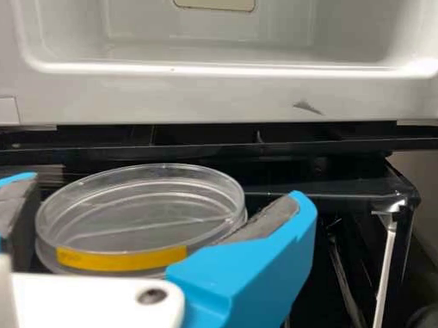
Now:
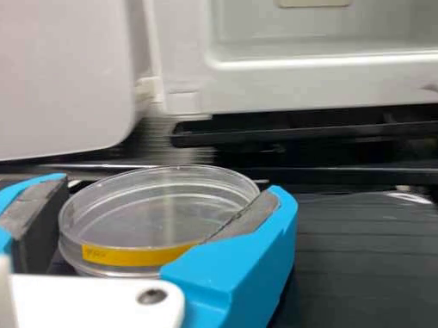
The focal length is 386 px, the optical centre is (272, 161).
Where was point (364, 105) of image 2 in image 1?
[229, 122]
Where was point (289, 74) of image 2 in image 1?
[137, 82]
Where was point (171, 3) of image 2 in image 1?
out of view
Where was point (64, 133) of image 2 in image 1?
out of view
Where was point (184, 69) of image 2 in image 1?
out of view
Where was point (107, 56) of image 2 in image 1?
out of view
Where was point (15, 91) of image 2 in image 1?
out of view
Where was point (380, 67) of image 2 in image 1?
[246, 80]
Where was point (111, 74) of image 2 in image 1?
out of view
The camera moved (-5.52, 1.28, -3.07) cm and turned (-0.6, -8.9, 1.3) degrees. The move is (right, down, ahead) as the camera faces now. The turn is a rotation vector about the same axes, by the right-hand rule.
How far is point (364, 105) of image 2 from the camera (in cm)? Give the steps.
Match in image 1: (229, 122)
Lens distortion: small
With the camera's turn undone = (229, 122) rotated by (0.6, 8.9, -1.3) degrees = (288, 118)
Disparity in x = 288 - 364 = -76 px
Pixels from centre = 288 - 272 = 16 px
Depth = (focal length * move right - pixels from centre * move ahead) / disparity = (386 * (-5.52) - 16 * (-3.07)) / (-76) = (-2130.72 - (-49.12)) / (-76) = -2081.6 / (-76) = 27.4 cm
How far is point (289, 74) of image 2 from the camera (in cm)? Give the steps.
Match in image 1: (137, 82)
Lens distortion: small
With the camera's turn undone = (137, 82) rotated by (0.6, 8.9, -1.3) degrees = (199, 83)
Disparity in x = 199 - 289 = -90 px
Pixels from centre = 199 - 272 = -73 px
Depth = (focal length * move right - pixels from centre * move ahead) / disparity = (386 * (-5.52) - (-73) * (-3.07)) / (-90) = (-2130.72 - 224.11) / (-90) = -2354.83 / (-90) = 26.2 cm
